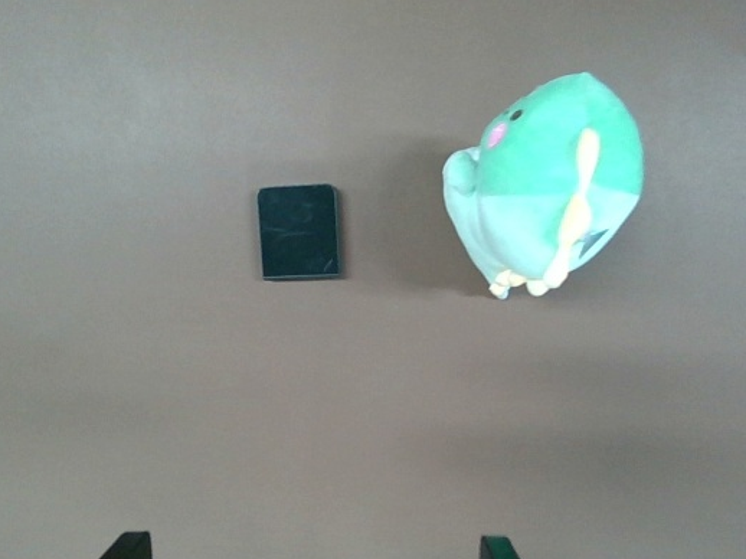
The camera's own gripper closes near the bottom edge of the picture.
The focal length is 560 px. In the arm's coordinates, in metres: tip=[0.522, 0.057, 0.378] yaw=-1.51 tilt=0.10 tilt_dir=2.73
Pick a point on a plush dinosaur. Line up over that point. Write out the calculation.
Plush dinosaur: at (537, 199)
Spot straight below the gripper: (361, 327)
Gap right in the image ≈ 0.113 m
Gap up in the image ≈ 0.109 m
Image right, in the arm's axes = (cos(yaw), sin(yaw)) = (cos(-1.51), sin(-1.51)) = (0.061, -0.998)
Image up, in the arm's axes = (-sin(yaw), cos(yaw)) = (0.998, 0.061)
Move = gap right × image right + gap up × image up = 0.113 × (0.061, -0.998) + 0.109 × (0.998, 0.061) = (0.116, -0.106) m
Goal = tip + move = (0.522, 0.057) + (0.116, -0.106) = (0.638, -0.049) m
Distance to move = √(0.116² + (-0.106)²) = 0.157 m
Lined up before the move (within 0.02 m)? 0.157 ≥ 0.02, so no
